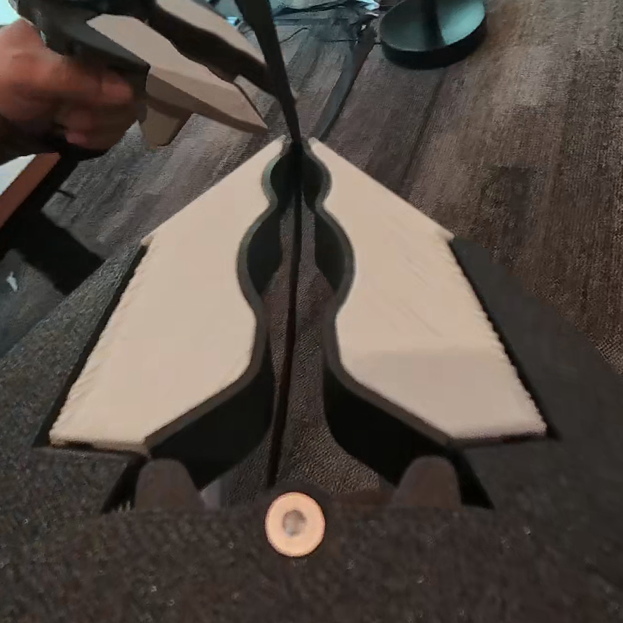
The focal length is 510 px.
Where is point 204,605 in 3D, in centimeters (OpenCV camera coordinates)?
(-1.0, 2.5, 5.3)

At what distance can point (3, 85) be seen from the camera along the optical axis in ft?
0.866

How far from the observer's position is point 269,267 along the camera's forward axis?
4.22 inches

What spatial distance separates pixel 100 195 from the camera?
1.813m

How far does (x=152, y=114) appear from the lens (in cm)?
26.2

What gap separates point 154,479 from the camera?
64mm

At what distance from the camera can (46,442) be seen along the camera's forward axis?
2.67 inches

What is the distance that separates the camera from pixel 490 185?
4.421 feet

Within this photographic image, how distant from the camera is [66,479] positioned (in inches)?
2.54

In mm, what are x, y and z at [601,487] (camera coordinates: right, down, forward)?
(33, 19, 66)

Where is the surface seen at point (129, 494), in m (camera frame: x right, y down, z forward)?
(-0.021, 0.020, 0.065)

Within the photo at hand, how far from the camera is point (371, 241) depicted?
0.317 feet
